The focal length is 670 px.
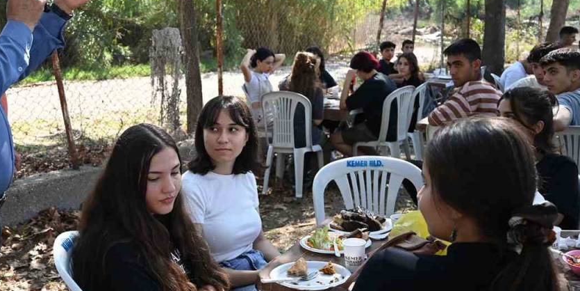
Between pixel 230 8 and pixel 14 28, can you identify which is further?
pixel 230 8

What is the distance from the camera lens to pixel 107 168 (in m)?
2.23

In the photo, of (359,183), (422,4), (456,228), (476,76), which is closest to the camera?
(456,228)

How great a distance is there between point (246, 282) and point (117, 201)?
0.89 meters

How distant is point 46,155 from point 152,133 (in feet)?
15.0

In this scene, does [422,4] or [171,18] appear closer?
[171,18]

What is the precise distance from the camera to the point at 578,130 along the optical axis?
4.52m

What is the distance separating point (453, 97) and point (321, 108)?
1.73 m

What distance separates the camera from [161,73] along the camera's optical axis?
658 cm

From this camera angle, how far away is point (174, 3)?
1598 centimetres

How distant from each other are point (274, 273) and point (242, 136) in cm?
104

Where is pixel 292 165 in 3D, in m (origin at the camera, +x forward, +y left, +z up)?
(7.30, -0.03, -0.21)

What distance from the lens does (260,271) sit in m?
2.59

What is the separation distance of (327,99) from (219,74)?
1.83m

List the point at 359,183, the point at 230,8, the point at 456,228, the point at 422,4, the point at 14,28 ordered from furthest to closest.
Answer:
the point at 422,4
the point at 230,8
the point at 359,183
the point at 14,28
the point at 456,228

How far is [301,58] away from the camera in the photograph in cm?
690

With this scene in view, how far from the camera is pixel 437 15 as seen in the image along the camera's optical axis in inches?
1299

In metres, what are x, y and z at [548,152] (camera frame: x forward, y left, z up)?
(3.39, -1.26, -0.03)

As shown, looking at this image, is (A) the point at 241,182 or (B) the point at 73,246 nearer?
(B) the point at 73,246

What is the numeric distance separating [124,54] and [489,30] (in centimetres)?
689

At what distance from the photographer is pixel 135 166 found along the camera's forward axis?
222 cm

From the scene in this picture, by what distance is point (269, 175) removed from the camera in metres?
7.02

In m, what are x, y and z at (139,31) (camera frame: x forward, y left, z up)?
(16.32, 3.71, 2.81)
